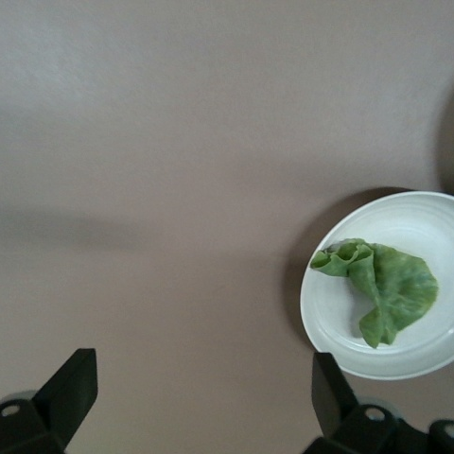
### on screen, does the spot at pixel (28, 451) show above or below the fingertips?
below

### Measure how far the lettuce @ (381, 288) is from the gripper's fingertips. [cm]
approx. 24.7 centimeters

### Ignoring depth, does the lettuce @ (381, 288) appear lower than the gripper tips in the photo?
no

